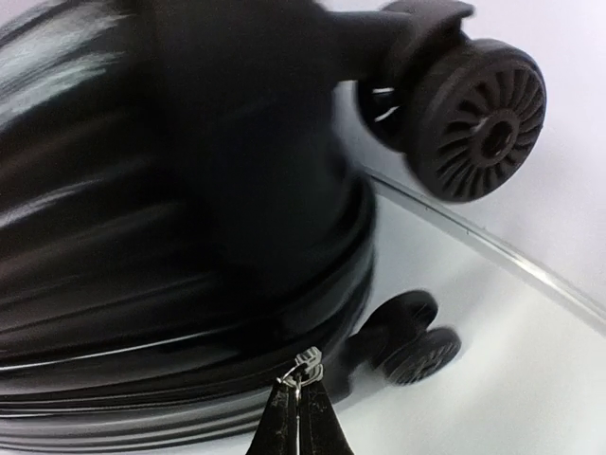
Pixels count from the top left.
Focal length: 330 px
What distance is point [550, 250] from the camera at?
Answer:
9.6 inches
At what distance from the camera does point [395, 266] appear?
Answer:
11.0 inches
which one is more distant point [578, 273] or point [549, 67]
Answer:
point [578, 273]
